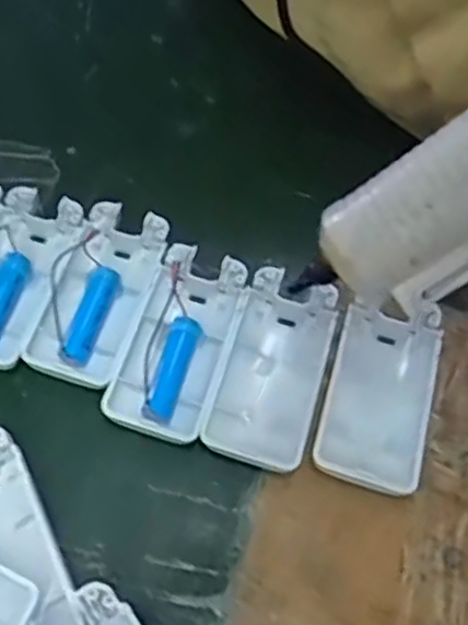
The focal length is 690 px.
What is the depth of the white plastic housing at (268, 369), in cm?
32.4
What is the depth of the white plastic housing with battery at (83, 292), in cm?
34.1
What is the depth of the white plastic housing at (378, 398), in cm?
31.8
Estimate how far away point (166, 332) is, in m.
0.322
